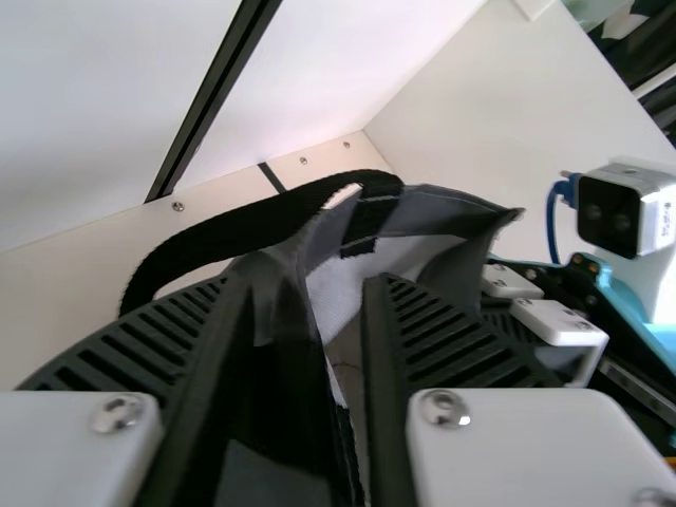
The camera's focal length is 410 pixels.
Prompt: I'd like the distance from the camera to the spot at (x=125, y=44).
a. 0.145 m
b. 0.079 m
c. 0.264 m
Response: c

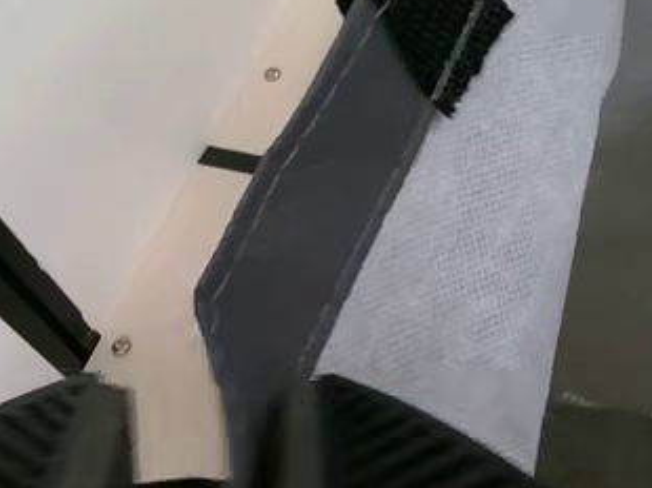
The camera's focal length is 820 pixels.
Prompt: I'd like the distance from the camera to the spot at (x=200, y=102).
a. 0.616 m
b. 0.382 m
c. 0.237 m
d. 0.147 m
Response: a

